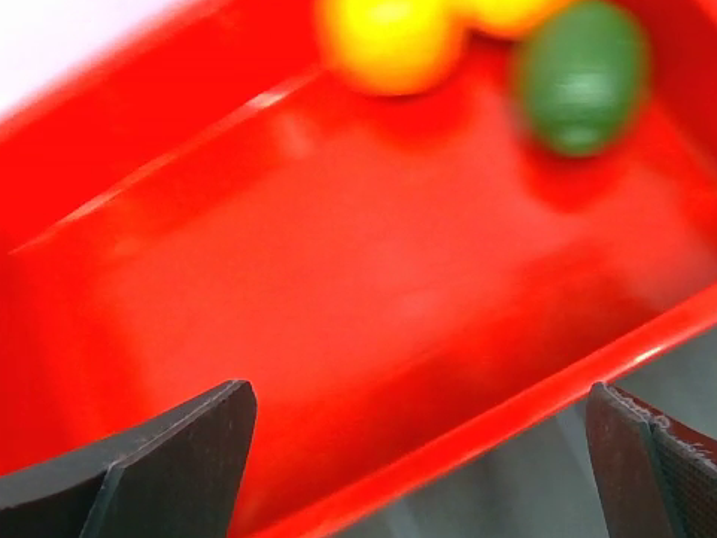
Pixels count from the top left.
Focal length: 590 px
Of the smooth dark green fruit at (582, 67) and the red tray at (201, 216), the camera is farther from the red tray.
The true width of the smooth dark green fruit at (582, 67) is 3 in.
